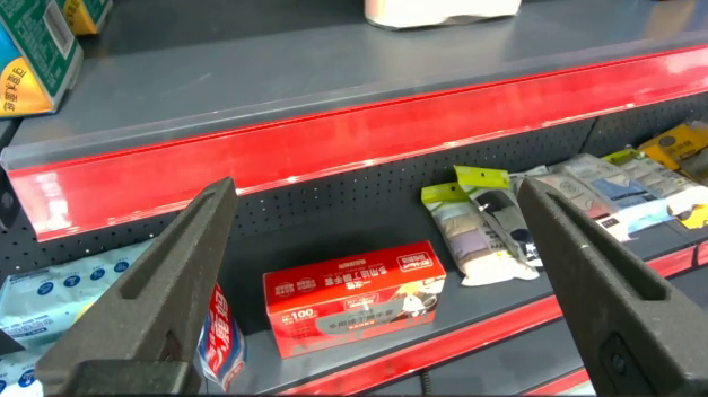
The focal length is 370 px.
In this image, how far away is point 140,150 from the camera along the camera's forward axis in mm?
203

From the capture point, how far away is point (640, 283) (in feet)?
0.28

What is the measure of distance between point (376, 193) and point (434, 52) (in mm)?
470

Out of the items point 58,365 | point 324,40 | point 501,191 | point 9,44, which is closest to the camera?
point 58,365

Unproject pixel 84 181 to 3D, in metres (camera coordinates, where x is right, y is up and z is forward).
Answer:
(-0.147, 0.009, 0.198)

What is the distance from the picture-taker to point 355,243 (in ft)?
2.29

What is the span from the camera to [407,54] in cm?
29.1

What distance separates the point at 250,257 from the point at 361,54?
1.565 feet

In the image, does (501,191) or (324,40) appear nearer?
(324,40)

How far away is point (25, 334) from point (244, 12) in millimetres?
520

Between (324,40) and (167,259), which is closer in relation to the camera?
(167,259)

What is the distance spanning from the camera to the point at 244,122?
0.21 meters

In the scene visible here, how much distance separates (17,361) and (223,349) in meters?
0.24

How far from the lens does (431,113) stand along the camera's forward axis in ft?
0.82

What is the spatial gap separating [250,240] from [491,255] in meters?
0.44

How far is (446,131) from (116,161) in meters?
0.20

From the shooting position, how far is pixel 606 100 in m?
0.30

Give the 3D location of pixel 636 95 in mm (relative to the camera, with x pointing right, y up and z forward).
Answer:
(231, 85, 306)

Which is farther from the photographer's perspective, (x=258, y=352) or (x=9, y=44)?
(x=258, y=352)

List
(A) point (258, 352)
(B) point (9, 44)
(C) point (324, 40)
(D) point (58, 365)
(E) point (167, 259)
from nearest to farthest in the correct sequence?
(D) point (58, 365)
(E) point (167, 259)
(B) point (9, 44)
(C) point (324, 40)
(A) point (258, 352)

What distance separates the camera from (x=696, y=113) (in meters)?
0.92

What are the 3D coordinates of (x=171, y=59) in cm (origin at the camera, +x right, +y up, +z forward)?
(-14.6, 11.0, 29.2)

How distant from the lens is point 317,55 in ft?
0.96
